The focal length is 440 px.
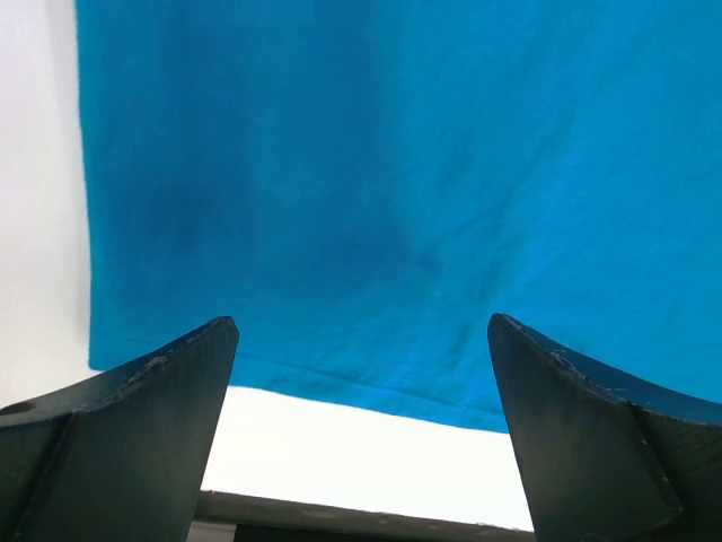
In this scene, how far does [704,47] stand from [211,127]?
172 millimetres

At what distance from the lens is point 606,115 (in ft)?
0.512

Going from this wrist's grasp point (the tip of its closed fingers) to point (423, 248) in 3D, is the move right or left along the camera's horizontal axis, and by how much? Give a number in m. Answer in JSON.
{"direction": "right", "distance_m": 0.024}

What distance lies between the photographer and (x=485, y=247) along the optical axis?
0.167 metres

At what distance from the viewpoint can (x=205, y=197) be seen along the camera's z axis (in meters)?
0.151

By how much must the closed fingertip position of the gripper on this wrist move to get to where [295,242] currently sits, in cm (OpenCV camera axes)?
(-2.3, -2.9, 1.0)

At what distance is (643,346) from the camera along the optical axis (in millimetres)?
185

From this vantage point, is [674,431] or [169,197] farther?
[169,197]

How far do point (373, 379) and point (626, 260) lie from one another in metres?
0.111

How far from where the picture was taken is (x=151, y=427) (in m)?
0.092

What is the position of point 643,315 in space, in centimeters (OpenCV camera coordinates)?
(11.5, 1.7, 18.1)

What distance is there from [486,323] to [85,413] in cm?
14.1

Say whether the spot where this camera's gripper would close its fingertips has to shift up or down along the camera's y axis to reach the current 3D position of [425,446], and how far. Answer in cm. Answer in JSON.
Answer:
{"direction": "down", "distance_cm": 5.9}

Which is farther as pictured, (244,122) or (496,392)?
(496,392)

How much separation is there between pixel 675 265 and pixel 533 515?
0.122 metres

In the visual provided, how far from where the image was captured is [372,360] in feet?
0.580

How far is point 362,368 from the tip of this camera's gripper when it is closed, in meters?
0.034

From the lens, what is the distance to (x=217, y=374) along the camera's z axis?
13.2cm

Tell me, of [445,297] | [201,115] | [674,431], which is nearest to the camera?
[674,431]

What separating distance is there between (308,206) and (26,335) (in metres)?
0.119

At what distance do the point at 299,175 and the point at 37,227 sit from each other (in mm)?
95

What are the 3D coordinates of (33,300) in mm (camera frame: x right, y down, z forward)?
(-123, 10, 162)

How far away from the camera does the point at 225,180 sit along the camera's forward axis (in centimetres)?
15.1

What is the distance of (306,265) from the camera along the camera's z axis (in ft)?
0.534

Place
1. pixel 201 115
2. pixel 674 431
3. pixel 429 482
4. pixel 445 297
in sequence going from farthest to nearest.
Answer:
pixel 429 482
pixel 445 297
pixel 201 115
pixel 674 431

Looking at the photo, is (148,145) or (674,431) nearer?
(674,431)

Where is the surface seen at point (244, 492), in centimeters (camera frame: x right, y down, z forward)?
(-5.5, 9.9, 19.8)
